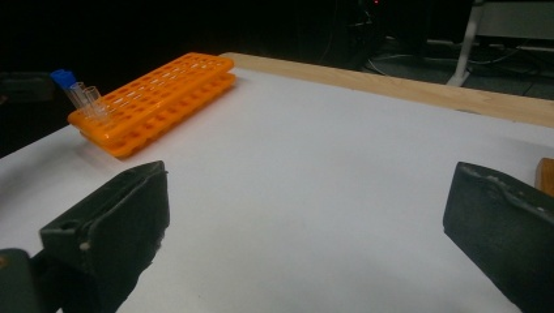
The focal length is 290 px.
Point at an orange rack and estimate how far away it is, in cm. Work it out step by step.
Pixel: (150, 104)
Opposite edges: (90, 139), (232, 63)
Size in the image = √((232 - 90)² + (139 - 63)²) = 161 px
Physical size ≈ 23.8 cm
Distance from the camera = focal length · physical size / size in the image = 290 · 23.8 / 161 = 42.9 cm
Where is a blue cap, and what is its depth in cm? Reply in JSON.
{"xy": [62, 76], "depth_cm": 34.5}
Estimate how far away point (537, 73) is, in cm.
146.8
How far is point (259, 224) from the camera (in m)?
0.271
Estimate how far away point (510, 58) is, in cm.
162.2
